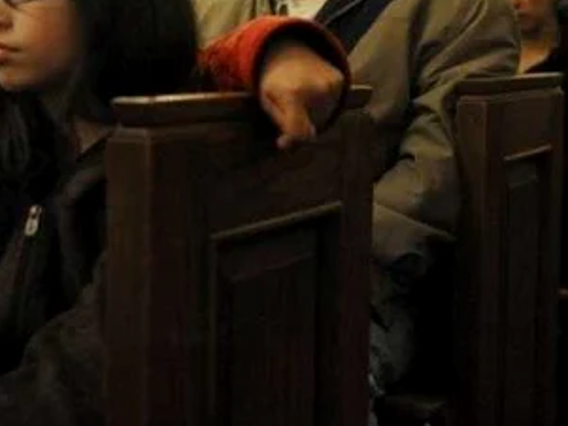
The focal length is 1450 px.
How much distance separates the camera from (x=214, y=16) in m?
2.67

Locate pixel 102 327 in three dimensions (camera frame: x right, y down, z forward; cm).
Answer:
(-16, 10, 124)

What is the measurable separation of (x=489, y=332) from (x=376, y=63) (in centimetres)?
46

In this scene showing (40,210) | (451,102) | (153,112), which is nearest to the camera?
(153,112)

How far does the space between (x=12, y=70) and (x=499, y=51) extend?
1151 millimetres

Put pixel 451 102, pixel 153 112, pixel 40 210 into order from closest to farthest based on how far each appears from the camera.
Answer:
1. pixel 153 112
2. pixel 40 210
3. pixel 451 102

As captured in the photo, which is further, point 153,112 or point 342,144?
point 342,144

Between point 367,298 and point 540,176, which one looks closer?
point 367,298

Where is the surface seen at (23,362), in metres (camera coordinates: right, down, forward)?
(-0.24, 0.14, 1.32)

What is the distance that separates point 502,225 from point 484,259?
100mm

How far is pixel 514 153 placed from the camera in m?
2.28

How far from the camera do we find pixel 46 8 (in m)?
1.42

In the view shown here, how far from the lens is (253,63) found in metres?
1.33

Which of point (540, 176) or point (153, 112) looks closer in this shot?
point (153, 112)

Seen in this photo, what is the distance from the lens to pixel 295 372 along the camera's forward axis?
1.46 meters

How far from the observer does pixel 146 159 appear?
3.77 ft

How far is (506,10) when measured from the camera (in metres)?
2.43

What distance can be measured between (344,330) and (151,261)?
1.37 feet

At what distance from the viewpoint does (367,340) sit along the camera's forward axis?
1.61 m

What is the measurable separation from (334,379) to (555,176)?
1.11 m

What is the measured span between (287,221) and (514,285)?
1.05 metres

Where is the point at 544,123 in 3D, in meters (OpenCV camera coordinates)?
(0.43, -0.15, 2.44)

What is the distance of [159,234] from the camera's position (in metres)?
1.17
